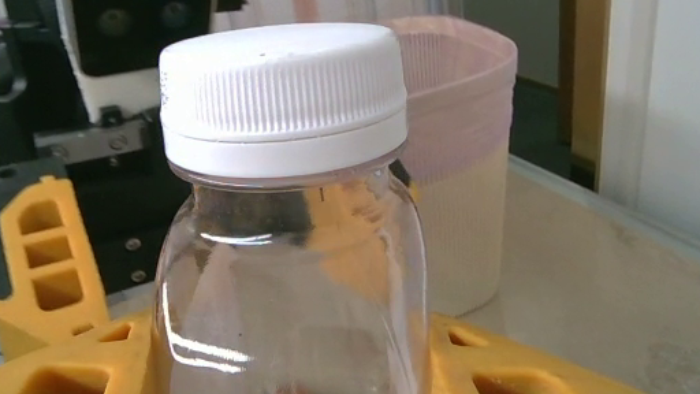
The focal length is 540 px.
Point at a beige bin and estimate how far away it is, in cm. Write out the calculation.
Position in the image: (458, 64)
Edge pixels: (450, 18), (479, 305)
Span in pixels = √((479 − 450)² + (305 − 18)²) = 288 px
Actual span ≈ 34.1 cm
Distance from the camera = focal length × actual span / span in pixels = 540 × 34.1 / 288 = 63.9 cm
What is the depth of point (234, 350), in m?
0.073
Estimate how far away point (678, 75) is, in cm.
68.0
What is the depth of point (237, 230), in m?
0.077
